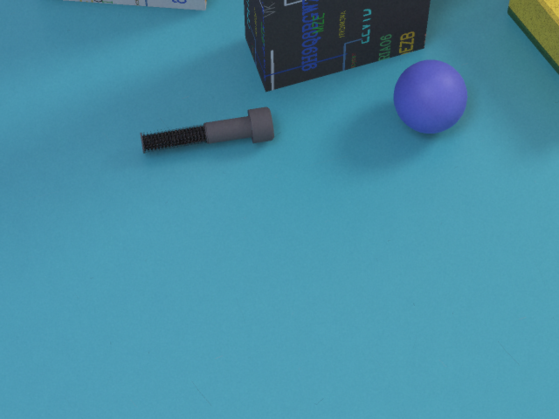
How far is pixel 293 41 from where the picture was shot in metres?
0.880

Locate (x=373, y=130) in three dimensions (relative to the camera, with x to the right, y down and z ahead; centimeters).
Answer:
(5.1, -4.3, 90.4)

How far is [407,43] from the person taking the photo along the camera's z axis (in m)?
0.917

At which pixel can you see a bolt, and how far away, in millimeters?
[217, 131], 887 millimeters

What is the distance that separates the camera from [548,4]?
894mm

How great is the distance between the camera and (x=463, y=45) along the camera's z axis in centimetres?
93.0

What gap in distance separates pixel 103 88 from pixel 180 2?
0.222ft

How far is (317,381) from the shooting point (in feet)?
2.736

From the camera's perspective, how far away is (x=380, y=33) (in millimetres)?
900

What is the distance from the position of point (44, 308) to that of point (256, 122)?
0.492 ft

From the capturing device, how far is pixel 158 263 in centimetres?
86.6

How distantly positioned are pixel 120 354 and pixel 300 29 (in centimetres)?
19.5

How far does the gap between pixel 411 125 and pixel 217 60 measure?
120 millimetres

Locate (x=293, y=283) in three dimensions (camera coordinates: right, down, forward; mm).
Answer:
(7, 39, 860)

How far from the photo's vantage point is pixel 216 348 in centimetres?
84.3
